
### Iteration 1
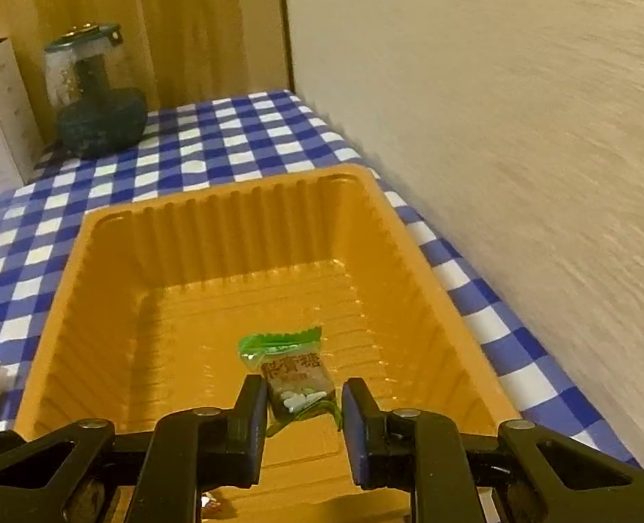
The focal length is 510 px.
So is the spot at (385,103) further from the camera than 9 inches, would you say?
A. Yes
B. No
A. Yes

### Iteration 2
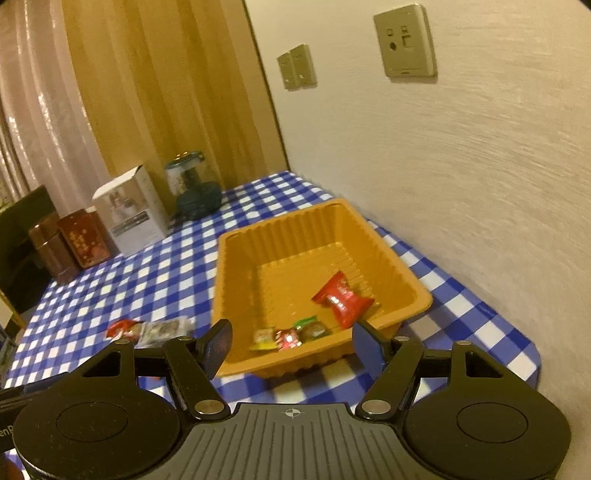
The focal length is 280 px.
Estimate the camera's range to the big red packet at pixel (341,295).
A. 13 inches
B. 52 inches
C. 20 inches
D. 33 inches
A. 13 inches
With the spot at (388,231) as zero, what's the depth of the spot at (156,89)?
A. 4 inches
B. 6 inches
B. 6 inches
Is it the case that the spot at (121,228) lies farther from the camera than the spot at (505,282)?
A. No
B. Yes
B. Yes
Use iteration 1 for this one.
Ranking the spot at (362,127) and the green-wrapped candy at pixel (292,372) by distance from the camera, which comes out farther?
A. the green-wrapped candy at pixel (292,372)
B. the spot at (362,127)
B. the spot at (362,127)
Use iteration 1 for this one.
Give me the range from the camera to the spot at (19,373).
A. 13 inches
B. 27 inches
A. 13 inches

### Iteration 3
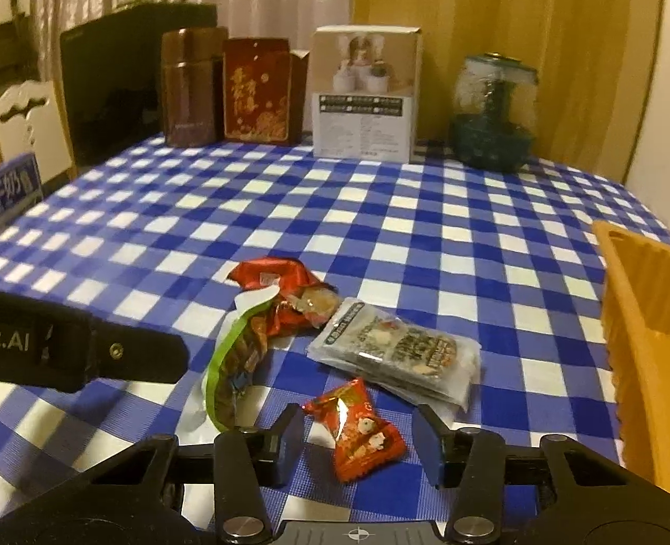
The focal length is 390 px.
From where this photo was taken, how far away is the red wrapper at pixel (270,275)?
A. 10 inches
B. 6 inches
A. 10 inches
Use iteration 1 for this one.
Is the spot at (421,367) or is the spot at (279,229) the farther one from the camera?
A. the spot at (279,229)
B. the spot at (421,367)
A. the spot at (279,229)
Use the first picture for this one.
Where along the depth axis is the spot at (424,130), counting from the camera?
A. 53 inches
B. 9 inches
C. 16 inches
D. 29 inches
C. 16 inches

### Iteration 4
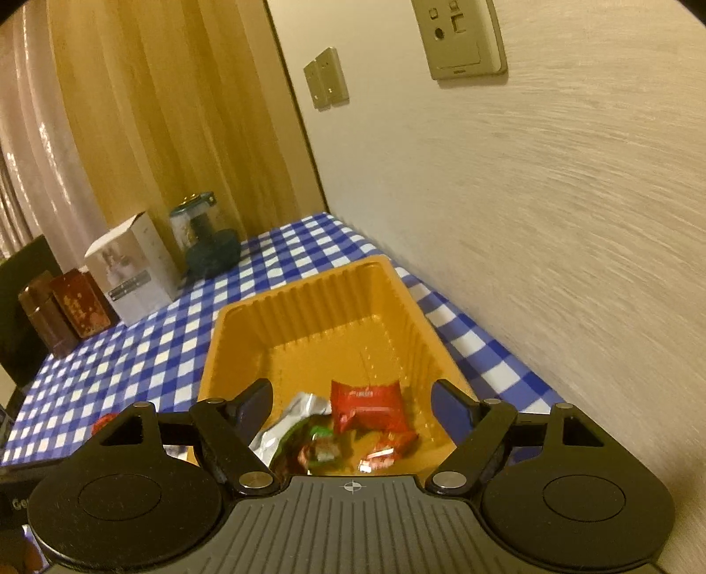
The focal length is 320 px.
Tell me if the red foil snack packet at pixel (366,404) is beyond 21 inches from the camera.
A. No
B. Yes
A. No
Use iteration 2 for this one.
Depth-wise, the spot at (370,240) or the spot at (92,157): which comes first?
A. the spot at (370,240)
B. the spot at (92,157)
A. the spot at (370,240)

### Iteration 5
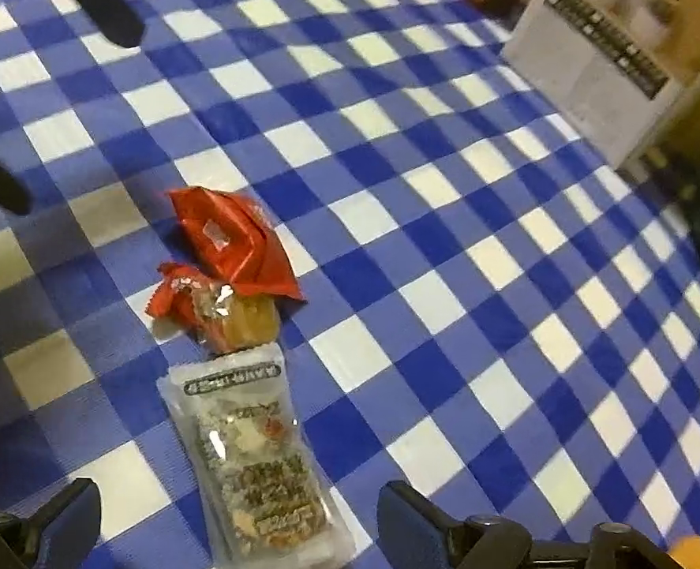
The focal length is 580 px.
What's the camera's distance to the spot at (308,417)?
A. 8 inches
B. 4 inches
A. 8 inches
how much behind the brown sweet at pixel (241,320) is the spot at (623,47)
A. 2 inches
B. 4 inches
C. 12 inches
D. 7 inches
D. 7 inches
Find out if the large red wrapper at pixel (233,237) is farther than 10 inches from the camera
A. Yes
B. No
B. No
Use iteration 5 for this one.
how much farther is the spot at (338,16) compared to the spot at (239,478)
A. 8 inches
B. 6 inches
A. 8 inches

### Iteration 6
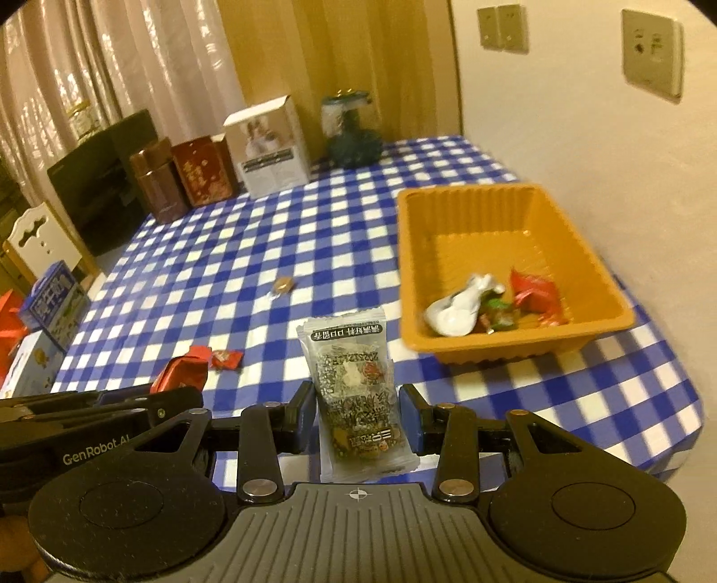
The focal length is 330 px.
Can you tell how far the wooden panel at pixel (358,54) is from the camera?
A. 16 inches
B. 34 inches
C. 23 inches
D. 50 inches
C. 23 inches
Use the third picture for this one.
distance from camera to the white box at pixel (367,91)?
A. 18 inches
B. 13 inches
A. 18 inches
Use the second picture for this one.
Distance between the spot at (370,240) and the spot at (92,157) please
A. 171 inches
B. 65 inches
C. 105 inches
B. 65 inches
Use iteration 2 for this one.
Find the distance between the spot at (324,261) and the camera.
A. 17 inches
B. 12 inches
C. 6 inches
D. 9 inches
A. 17 inches
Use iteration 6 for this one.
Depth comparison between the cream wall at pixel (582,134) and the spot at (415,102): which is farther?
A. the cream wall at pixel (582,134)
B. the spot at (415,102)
B. the spot at (415,102)
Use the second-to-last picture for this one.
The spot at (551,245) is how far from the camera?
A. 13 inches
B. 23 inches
A. 13 inches
